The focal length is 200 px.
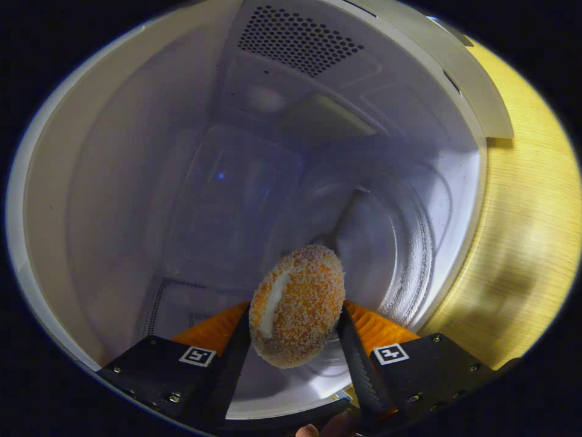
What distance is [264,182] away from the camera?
364mm

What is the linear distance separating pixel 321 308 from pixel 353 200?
0.504 ft

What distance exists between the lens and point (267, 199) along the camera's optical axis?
1.225ft

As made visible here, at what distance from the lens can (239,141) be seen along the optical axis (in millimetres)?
327

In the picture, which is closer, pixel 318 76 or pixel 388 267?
pixel 318 76

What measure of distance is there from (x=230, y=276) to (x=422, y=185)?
37.9 centimetres

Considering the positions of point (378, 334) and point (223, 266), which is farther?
point (223, 266)

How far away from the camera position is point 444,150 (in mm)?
117

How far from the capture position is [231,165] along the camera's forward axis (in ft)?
1.107

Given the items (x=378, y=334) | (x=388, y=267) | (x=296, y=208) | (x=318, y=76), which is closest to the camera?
(x=378, y=334)

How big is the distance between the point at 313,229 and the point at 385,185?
0.129m

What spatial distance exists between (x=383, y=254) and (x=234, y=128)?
33.0 centimetres

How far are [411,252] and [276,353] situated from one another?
5.17 inches

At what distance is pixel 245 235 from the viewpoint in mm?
376

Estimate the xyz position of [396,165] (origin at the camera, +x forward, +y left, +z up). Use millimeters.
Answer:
(169, -106, 61)

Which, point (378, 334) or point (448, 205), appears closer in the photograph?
point (378, 334)

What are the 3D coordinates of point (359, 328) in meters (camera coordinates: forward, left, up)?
(0.094, -0.041, -0.075)

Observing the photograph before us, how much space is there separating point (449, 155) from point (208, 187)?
35.8 centimetres

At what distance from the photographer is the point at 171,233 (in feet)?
1.041

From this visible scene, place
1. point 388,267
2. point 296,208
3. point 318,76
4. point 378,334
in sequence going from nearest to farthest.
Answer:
point 378,334 → point 318,76 → point 388,267 → point 296,208

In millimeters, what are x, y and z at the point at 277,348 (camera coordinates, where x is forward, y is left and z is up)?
(96, 9, -92)

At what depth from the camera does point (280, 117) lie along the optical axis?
21.3cm

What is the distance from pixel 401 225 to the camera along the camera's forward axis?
150mm
